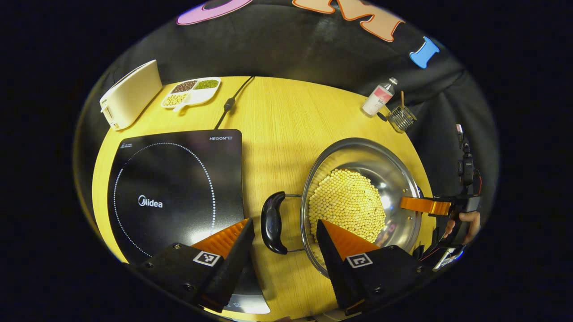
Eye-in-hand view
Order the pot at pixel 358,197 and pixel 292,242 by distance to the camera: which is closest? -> pixel 292,242
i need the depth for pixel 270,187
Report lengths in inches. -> 8.8 in
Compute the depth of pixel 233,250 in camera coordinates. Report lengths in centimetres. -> 8.2 cm
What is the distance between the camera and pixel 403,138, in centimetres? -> 43.2 cm
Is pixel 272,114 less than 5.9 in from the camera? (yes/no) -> no
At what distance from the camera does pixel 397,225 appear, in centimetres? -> 19.8 cm
